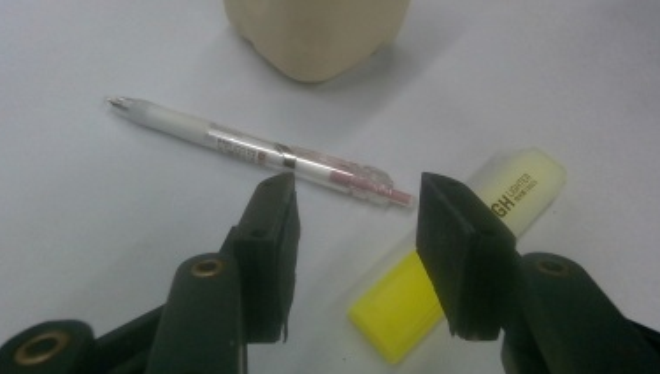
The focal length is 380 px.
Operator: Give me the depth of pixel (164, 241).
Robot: Estimated at 150 mm.
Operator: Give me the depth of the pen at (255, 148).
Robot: Estimated at 167 mm.
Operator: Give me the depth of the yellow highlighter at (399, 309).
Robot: Estimated at 134 mm.
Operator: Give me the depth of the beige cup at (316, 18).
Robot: Estimated at 160 mm.
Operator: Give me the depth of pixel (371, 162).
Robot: Estimated at 182 mm.
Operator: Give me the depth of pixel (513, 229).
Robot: Estimated at 160 mm.
